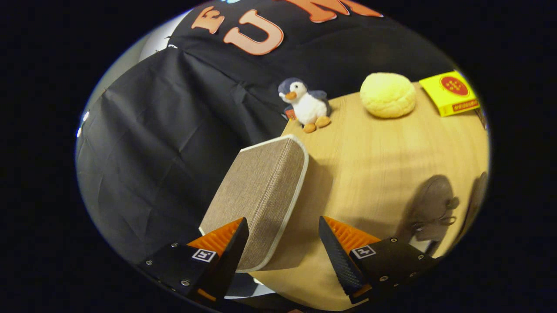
The wooden table located at (383, 157) has a depth from the camera of 11.2 in.
The small plush penguin located at (307, 106) appears at a camera distance of 18.8 in.
Measured in 3D, the distance from the small plush penguin located at (307, 106) to the point at (357, 126) is 7.9 in.
From the lens, the point at (305, 243) is about 11.0 in away.
From where the picture was taken, the point at (253, 134) is about 38.1 in away.
Comparing the point at (307, 88) with the point at (257, 60), the object at greater depth is the point at (257, 60).
